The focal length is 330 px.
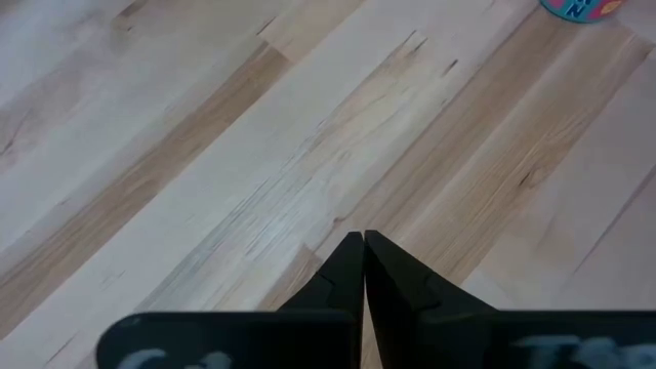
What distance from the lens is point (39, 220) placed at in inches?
8.35

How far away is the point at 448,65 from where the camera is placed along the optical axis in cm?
23.2

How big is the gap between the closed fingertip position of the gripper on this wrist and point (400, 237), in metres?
0.098

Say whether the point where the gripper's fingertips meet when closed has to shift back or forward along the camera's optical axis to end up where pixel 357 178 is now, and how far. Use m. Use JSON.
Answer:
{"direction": "forward", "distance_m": 0.103}

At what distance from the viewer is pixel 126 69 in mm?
239

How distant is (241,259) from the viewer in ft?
0.662

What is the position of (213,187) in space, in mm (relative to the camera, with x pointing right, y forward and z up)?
(-76, 214, 1)

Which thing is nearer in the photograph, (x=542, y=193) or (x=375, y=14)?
(x=542, y=193)

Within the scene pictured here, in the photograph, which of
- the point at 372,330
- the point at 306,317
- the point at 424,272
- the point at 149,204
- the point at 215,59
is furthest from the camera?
the point at 215,59

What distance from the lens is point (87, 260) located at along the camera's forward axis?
0.204 m

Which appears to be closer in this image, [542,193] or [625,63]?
[542,193]

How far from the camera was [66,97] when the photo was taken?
23.5 centimetres

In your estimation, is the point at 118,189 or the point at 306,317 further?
the point at 118,189

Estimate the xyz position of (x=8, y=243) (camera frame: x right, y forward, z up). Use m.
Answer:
(-0.205, 0.209, -0.035)

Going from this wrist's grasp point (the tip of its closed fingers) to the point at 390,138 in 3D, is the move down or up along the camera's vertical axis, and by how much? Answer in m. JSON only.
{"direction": "up", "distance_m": 0.052}

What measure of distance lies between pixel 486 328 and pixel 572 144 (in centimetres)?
22.9

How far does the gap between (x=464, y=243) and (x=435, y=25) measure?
0.158 meters

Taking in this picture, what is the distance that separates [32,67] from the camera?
242mm

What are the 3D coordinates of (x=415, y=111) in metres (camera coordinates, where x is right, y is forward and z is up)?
(0.057, 0.223, 0.052)

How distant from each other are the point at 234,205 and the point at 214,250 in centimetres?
3.0

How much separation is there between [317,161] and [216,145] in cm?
6.9

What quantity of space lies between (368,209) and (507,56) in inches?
5.85

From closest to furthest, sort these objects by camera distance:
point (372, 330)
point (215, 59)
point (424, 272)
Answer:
point (424, 272)
point (372, 330)
point (215, 59)

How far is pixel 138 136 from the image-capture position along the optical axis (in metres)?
0.225

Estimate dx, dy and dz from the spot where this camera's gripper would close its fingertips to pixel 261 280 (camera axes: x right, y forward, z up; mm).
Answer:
(-51, 89, -36)

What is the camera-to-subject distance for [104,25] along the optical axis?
250 mm

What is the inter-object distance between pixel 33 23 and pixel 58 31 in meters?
0.022
